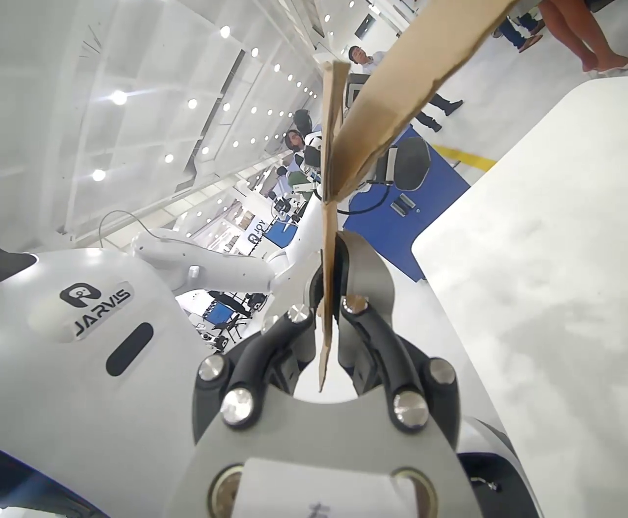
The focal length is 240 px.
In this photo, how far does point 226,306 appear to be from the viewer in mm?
4315

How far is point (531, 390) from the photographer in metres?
0.288

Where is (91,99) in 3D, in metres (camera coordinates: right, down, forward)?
(-2.924, -1.795, 2.587)

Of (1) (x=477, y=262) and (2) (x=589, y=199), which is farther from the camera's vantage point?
(1) (x=477, y=262)

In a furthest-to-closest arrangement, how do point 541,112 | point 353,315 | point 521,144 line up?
point 541,112 → point 521,144 → point 353,315

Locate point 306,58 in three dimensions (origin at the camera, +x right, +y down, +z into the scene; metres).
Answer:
(-0.520, -4.914, 6.046)

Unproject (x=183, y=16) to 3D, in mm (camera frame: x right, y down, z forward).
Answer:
(-2019, -3192, 2996)

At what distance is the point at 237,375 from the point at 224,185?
659.8 cm

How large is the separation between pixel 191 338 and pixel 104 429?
14.4 centimetres

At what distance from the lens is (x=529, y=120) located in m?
1.665

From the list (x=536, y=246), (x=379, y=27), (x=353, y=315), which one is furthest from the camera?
(x=379, y=27)

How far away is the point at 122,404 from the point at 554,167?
0.787 meters

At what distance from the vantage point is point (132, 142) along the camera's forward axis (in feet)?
11.500

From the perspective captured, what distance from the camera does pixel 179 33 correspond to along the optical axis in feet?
10.216

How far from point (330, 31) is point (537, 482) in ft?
24.627

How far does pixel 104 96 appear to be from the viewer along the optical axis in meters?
2.710

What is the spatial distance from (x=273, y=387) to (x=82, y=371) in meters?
0.267

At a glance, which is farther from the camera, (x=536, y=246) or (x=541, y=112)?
(x=541, y=112)

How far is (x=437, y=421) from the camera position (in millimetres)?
59

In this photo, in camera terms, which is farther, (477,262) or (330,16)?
(330,16)

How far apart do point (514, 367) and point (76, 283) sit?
560mm

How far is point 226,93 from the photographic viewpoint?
4834mm

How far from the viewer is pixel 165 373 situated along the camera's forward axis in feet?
0.883
